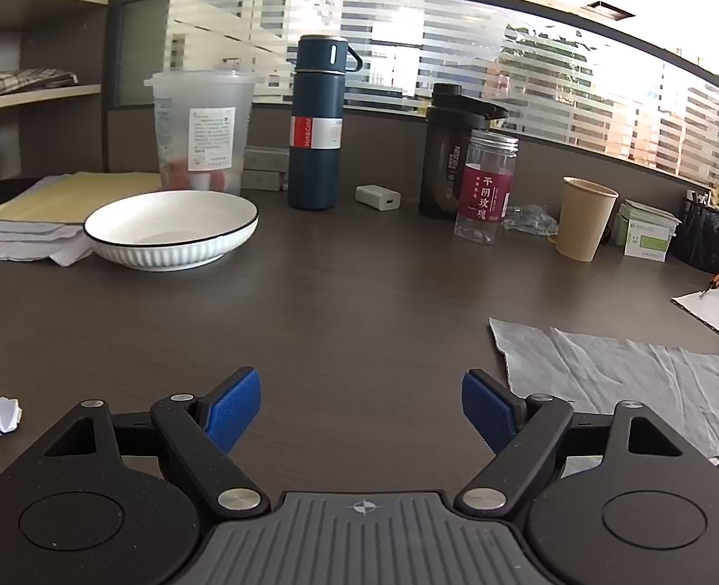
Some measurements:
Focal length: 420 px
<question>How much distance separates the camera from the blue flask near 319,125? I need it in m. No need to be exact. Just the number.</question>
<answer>0.48</answer>
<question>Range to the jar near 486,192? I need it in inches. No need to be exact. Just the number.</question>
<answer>18</answer>
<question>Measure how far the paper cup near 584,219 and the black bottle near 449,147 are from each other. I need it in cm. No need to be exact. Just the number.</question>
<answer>20</answer>
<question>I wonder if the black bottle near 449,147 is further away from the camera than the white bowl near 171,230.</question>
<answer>Yes.</answer>
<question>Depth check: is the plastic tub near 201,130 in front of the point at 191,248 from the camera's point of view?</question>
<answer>No.</answer>
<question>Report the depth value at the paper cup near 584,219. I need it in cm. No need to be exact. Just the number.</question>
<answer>45</answer>
